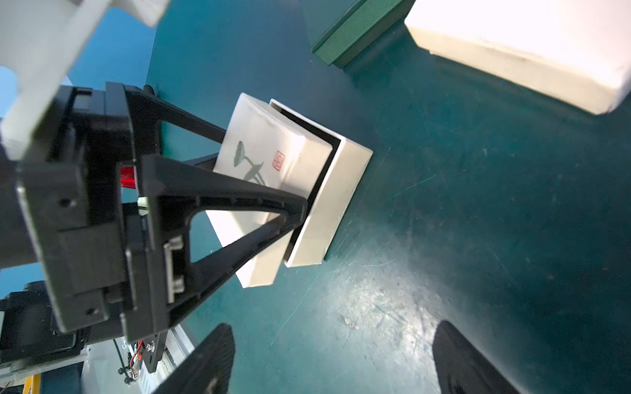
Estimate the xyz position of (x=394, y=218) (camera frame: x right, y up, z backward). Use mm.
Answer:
(49, -12, -154)

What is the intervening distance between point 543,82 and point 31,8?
0.601ft

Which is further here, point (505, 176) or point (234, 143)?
point (234, 143)

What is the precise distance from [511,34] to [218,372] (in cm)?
15.5

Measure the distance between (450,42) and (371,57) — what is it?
0.242ft

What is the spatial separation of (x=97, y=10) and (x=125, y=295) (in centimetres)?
9.8

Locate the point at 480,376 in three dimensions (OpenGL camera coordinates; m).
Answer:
(0.044, -0.045, -0.067)

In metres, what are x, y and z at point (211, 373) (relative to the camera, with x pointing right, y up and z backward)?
(-0.033, -0.052, -0.082)

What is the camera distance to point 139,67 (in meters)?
0.57

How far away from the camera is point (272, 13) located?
0.900 ft

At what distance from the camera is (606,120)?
99 mm

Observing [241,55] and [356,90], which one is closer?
[356,90]

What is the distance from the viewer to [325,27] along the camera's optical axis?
0.17m

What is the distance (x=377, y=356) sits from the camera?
0.15 metres

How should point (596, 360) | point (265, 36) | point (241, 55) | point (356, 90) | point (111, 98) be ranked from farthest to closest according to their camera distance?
point (241, 55) > point (265, 36) > point (356, 90) > point (111, 98) > point (596, 360)

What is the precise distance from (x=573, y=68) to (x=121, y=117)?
0.585 ft

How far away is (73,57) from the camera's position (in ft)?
0.30

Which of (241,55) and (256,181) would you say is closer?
(256,181)

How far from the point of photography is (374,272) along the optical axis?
15.9 centimetres

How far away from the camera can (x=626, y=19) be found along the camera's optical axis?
0.07 meters

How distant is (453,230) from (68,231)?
16.1 centimetres

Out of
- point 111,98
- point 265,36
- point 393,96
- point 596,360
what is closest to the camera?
point 596,360

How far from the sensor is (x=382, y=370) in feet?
0.48
